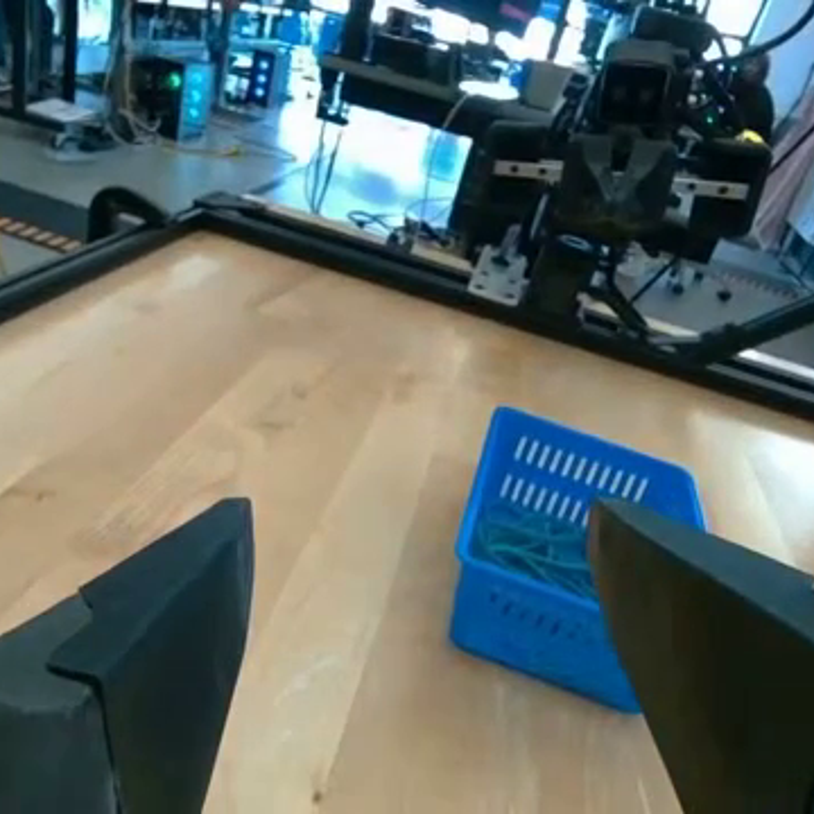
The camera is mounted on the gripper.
Operator: With respect to the gripper, is the blue basket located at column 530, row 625 located on the left or on the right?
Robot: right
Operator: In the eye-in-hand camera, how far vertically is the blue basket from the gripper's approach line, in cm? Round it. Digits only. Positive means down.
Robot: 13
Operator: How far does the hand have to reach forward to get level with the blue basket, in cm? Round it. Digits only.
Robot: 15
